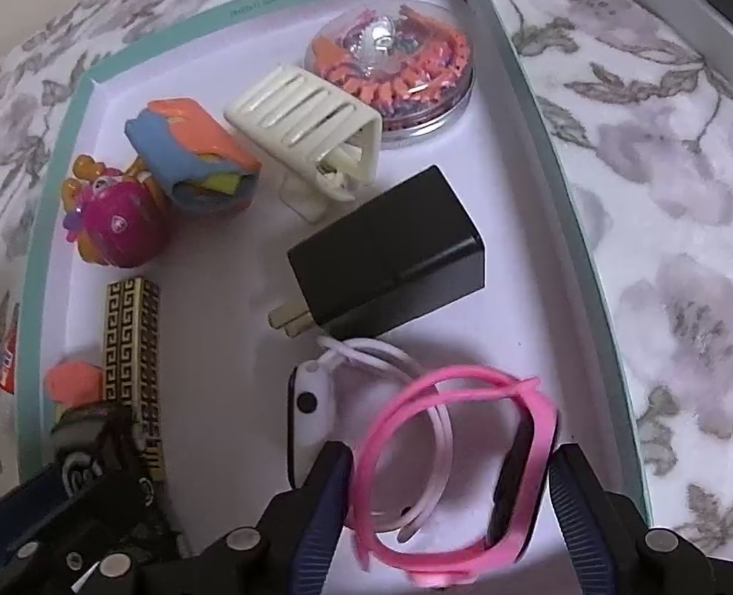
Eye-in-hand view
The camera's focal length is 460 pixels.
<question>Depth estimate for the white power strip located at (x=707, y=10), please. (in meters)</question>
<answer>about 0.157 m</answer>
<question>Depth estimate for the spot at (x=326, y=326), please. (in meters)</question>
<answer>about 0.129 m</answer>
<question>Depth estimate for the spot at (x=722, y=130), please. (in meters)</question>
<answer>about 0.160 m</answer>
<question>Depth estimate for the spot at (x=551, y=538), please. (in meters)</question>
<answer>about 0.126 m</answer>
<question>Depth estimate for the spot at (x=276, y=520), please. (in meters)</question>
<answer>about 0.084 m</answer>
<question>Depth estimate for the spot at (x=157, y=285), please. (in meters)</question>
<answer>about 0.187 m</answer>
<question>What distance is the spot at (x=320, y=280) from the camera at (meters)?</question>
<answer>about 0.127 m</answer>
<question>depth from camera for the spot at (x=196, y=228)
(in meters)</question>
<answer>about 0.191 m</answer>
